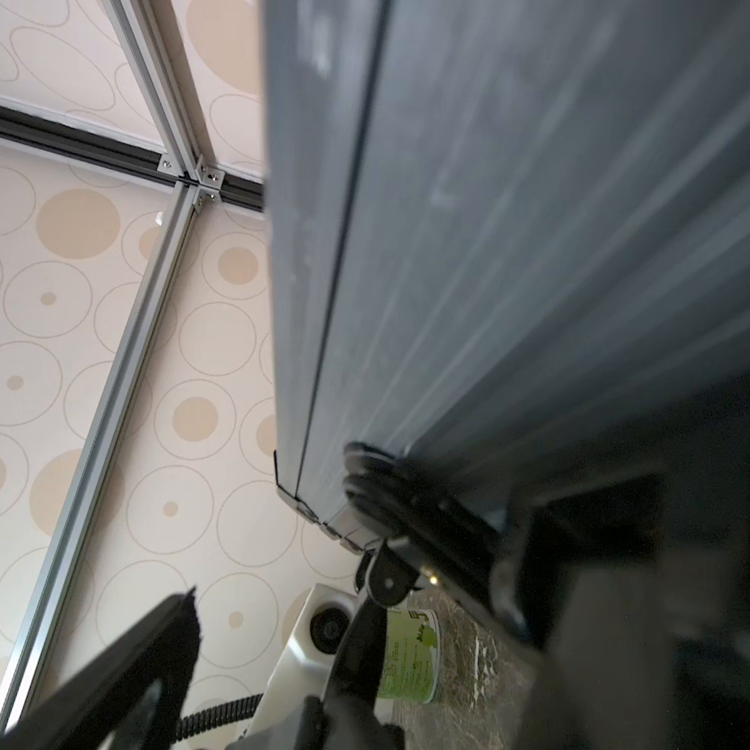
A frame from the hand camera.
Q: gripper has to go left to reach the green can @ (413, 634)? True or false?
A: False
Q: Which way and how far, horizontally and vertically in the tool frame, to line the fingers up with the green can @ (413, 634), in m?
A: right by 0.011; down by 0.299
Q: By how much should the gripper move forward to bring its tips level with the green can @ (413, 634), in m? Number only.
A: 0.193
